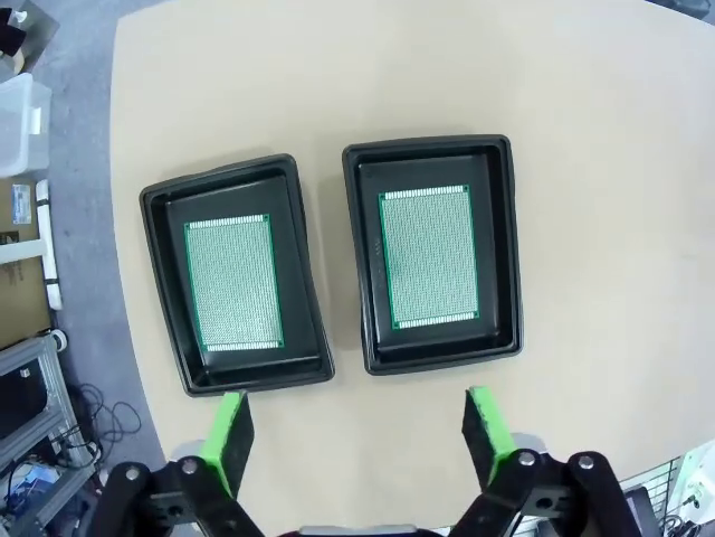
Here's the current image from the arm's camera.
the black ESD tray at pixel (445, 161) depth estimate - 33 centimeters
the black ESD tray at pixel (445, 161) measured length - 19 centimeters
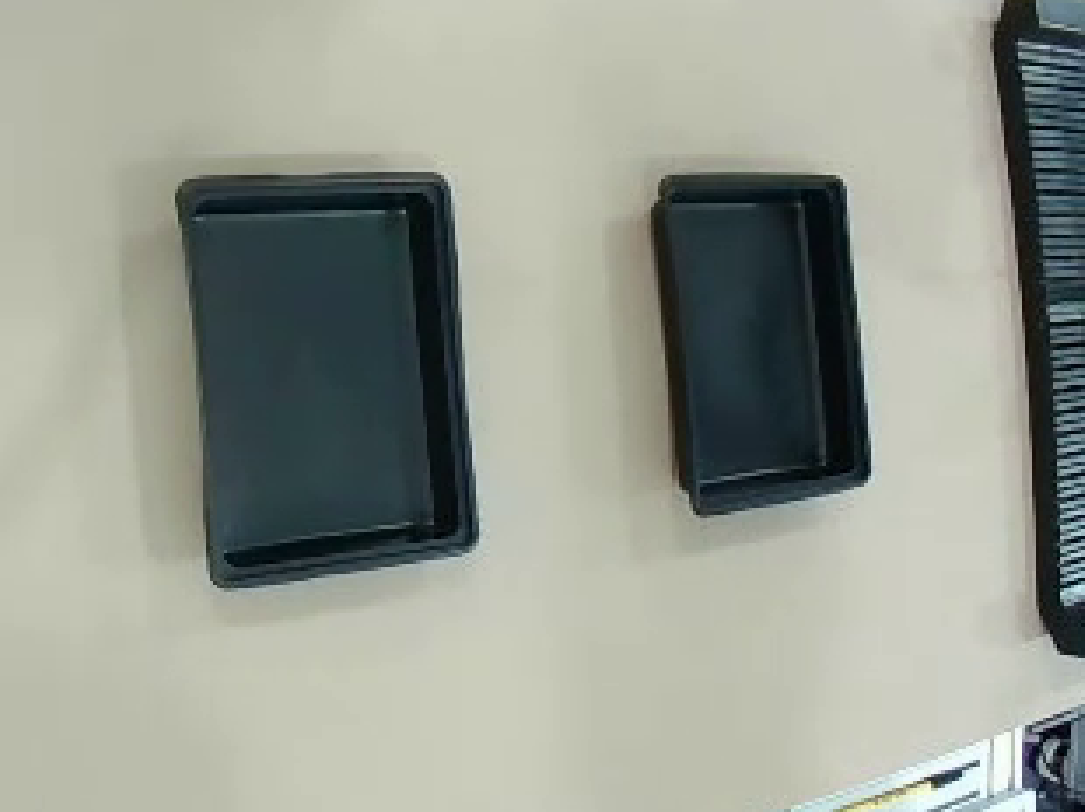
the tray at pixel (337, 449) depth estimate - 63 centimeters
the tray at pixel (337, 449) measured length - 19 centimeters
